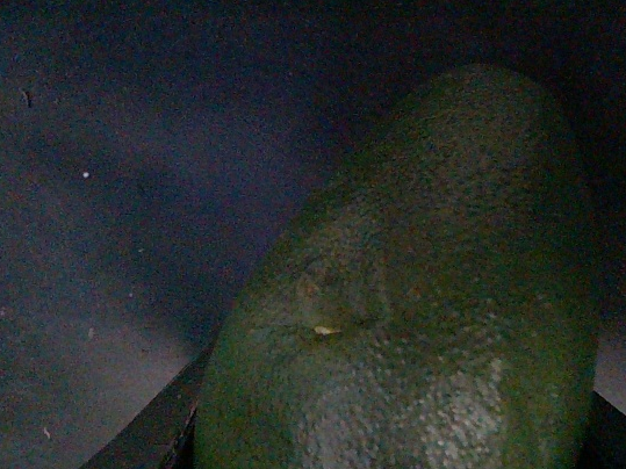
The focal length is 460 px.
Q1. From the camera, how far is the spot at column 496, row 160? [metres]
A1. Around 0.064 m

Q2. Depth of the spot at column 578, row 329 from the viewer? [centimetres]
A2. Around 6.1 cm

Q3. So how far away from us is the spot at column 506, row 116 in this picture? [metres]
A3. Around 0.068 m

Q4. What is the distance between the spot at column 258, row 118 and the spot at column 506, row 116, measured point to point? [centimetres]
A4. Around 6.1 cm

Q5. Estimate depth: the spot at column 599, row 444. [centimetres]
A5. Around 6.5 cm

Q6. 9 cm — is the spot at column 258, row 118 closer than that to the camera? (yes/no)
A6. No

